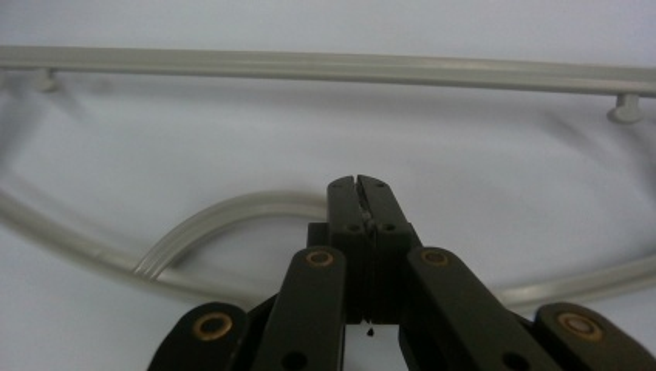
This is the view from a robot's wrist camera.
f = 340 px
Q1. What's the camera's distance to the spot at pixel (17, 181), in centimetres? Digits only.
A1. 15.3

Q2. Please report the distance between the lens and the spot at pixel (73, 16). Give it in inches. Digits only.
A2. 6.5

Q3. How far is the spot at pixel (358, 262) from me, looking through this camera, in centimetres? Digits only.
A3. 7.9

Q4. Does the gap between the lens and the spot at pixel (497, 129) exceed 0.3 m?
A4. no

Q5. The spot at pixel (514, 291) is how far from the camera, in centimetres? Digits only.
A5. 12.7

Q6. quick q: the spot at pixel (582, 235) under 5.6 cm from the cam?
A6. no

